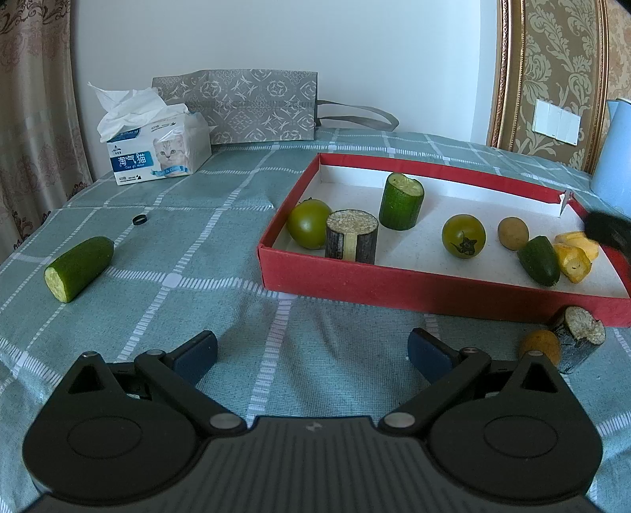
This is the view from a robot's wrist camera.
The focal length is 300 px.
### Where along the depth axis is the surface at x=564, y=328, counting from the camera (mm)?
124 mm.

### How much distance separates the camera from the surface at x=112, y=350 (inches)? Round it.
Looks like 6 in.

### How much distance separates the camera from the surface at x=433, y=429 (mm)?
The surface at x=433, y=429 sits about 55 mm away.

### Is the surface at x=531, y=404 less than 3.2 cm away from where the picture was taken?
no

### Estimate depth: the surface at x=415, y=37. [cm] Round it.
Approximately 56 cm.

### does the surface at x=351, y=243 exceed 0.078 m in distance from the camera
yes

